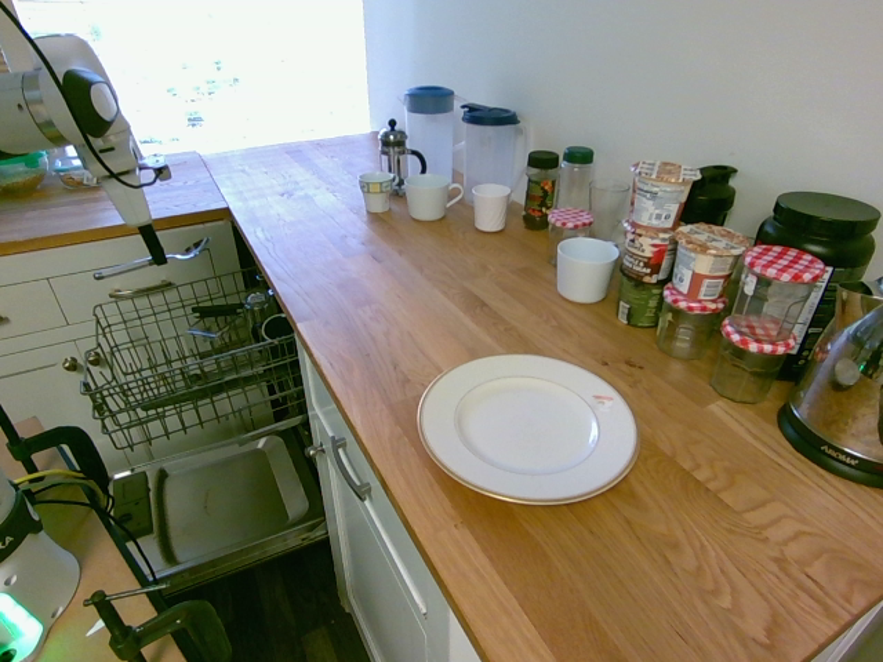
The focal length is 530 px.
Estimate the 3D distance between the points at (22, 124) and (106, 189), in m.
0.122
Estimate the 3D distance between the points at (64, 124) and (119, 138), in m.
0.115
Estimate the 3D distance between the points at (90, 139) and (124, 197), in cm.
9.2
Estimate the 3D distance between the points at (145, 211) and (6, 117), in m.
0.190
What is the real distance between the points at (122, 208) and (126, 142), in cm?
10.6
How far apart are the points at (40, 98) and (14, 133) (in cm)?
5.8
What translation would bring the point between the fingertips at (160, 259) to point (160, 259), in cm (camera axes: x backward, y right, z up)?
0.9, 0.5, -0.1
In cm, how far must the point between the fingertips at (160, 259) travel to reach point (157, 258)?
1.3
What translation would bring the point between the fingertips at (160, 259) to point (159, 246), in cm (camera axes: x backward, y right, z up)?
2.4, 1.1, 2.1
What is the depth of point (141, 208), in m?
0.798
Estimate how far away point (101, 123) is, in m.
0.709
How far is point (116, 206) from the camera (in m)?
0.781
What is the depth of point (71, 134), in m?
0.695
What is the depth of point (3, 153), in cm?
69.7
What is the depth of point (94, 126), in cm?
70.2
